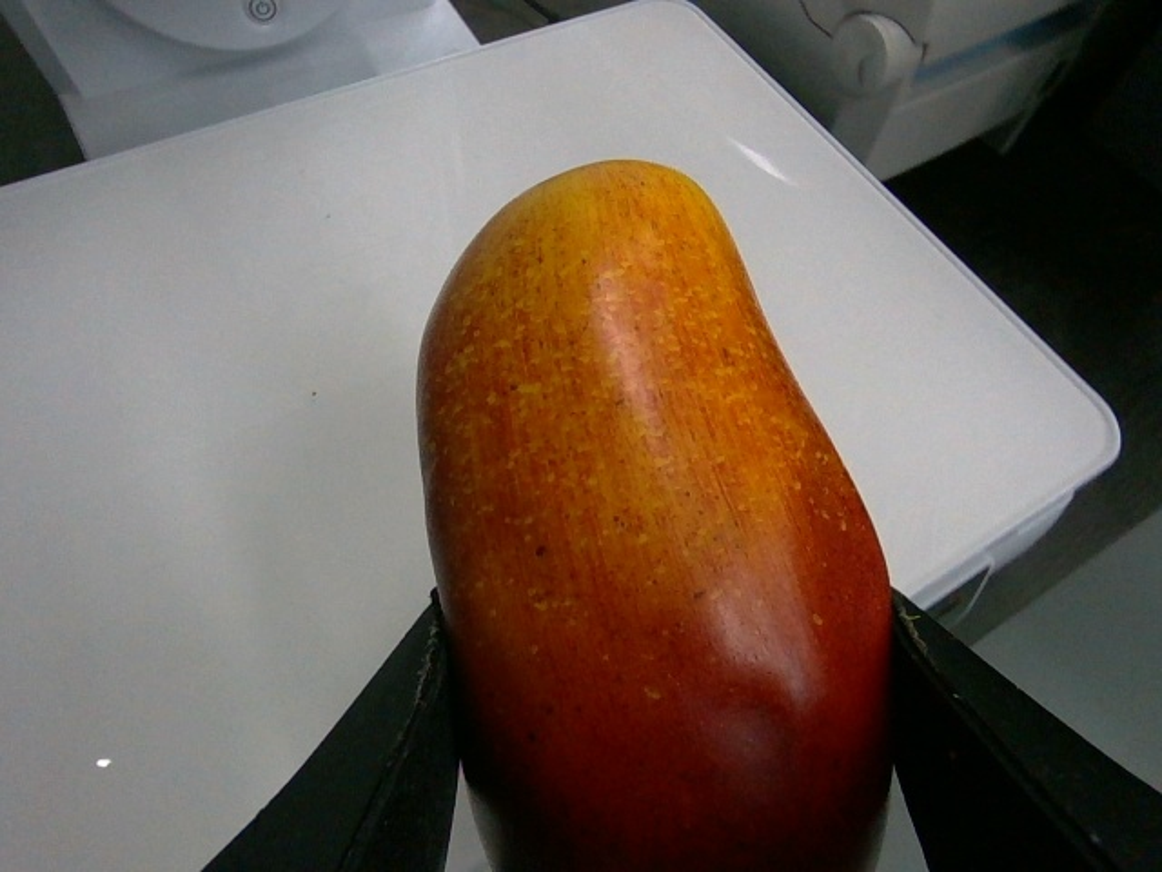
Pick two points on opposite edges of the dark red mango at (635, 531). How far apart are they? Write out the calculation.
Actual size ≈ 5.3 cm
Edges: (434, 563), (859, 496)
Size in the image = √((859 − 434)² + (563 − 496)²) = 430 px
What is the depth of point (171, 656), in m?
0.211
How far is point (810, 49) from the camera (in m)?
0.350
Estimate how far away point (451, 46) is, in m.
0.348
